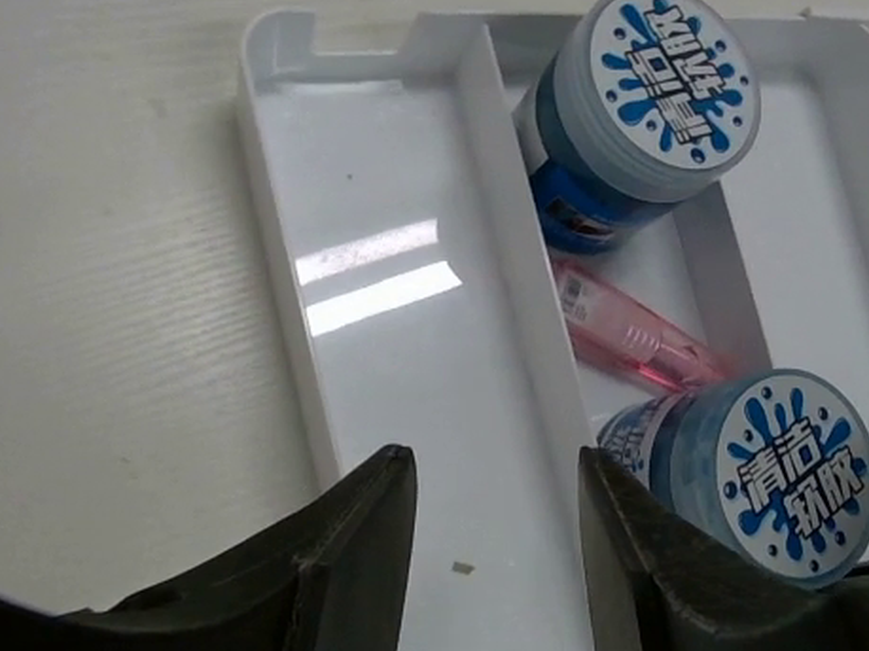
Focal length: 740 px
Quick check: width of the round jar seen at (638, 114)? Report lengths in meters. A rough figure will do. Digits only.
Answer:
0.08
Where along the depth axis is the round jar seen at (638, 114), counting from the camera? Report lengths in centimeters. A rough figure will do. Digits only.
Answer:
21
